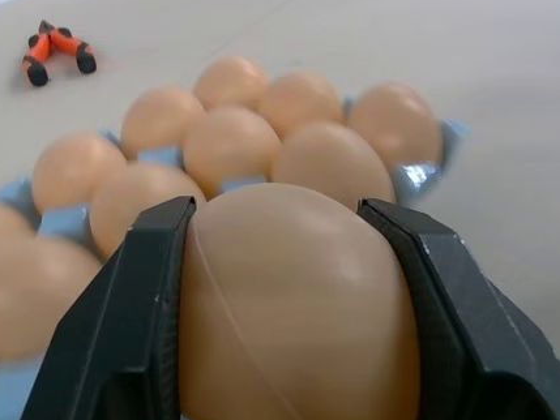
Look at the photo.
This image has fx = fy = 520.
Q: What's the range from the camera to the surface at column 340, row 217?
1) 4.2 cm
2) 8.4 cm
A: 2
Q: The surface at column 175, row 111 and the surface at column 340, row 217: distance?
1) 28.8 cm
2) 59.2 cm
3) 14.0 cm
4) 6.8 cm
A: 3
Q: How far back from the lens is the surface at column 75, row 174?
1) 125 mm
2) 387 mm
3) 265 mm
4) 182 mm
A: 4
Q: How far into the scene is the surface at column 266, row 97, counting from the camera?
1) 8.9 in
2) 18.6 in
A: 1
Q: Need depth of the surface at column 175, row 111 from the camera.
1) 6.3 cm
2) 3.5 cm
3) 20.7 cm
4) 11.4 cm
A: 3
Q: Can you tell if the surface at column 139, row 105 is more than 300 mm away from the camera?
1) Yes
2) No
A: 2
